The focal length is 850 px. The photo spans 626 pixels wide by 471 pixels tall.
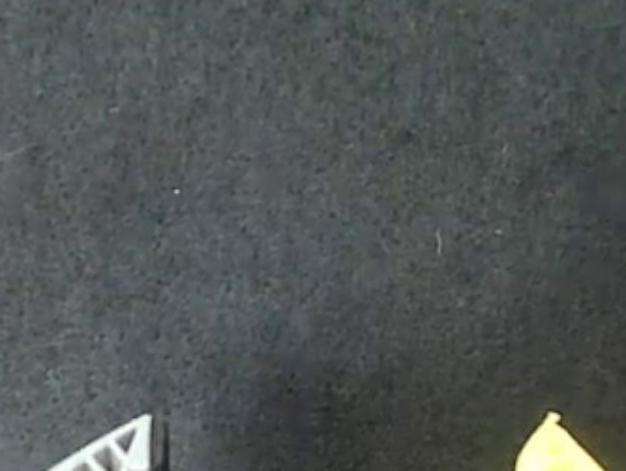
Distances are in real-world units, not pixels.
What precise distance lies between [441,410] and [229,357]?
37 mm

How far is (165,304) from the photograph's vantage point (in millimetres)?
148

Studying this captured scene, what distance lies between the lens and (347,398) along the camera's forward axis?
0.146 metres

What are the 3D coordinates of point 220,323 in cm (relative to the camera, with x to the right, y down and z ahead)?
(-1.6, 1.5, 14.8)

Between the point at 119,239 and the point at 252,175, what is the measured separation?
0.026 m

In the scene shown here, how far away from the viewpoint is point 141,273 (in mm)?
149

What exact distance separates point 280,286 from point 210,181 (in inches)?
0.89

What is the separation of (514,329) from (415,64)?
4.9cm

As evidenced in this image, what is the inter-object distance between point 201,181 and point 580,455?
3.01 inches

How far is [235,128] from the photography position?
0.504 ft

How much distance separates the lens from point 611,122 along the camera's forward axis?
0.508ft

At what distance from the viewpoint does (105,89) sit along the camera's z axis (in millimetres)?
154

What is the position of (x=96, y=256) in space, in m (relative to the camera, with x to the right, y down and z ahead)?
(-0.039, 0.003, 0.149)

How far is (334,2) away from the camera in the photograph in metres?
0.157

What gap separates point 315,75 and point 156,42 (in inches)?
1.16

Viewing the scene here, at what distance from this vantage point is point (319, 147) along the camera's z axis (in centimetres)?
15.3

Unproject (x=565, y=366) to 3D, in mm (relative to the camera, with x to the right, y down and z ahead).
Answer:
(42, 22, 148)

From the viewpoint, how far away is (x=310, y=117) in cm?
15.4
